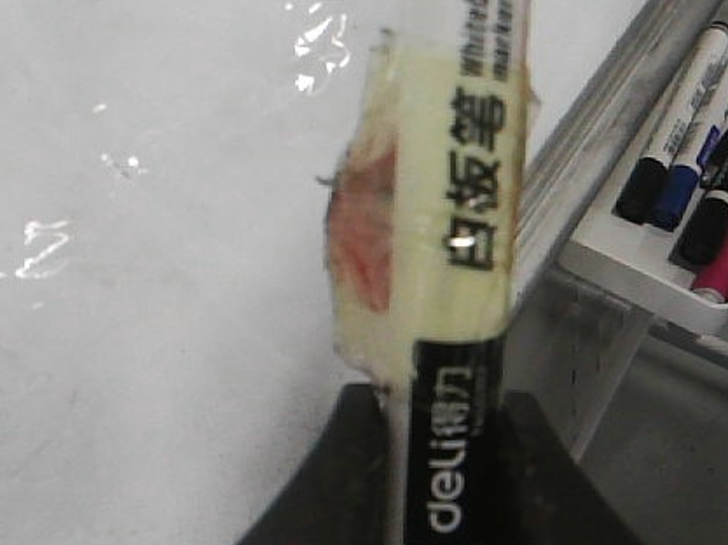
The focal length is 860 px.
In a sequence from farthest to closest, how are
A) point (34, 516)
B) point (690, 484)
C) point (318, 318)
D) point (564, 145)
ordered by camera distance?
point (690, 484), point (564, 145), point (318, 318), point (34, 516)

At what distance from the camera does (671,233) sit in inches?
16.40

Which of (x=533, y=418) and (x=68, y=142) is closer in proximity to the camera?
(x=533, y=418)

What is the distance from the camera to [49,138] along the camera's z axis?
16.1 cm

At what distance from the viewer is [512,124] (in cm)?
9.5

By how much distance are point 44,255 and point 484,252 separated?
0.094 m

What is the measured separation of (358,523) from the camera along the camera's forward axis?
83mm

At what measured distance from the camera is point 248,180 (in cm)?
17.9

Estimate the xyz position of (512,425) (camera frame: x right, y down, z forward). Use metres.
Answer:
(0.017, 0.018, 0.101)

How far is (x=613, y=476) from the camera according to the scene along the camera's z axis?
1.101 m

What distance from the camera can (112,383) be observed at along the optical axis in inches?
6.51

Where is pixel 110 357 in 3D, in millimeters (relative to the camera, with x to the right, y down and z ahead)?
(-46, 15, 165)

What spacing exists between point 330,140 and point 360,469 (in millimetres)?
108

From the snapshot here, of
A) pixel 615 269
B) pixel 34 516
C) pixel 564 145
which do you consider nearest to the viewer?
pixel 34 516

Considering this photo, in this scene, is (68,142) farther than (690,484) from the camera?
No

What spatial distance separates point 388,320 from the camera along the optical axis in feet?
0.338

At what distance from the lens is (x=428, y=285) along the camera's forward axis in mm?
98

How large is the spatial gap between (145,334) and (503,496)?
9.3cm

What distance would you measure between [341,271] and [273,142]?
0.251ft

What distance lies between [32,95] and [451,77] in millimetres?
97

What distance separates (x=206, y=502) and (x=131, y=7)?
0.096m

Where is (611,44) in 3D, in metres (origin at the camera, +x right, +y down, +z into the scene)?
(0.072, -0.067, 0.244)

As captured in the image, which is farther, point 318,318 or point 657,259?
point 657,259
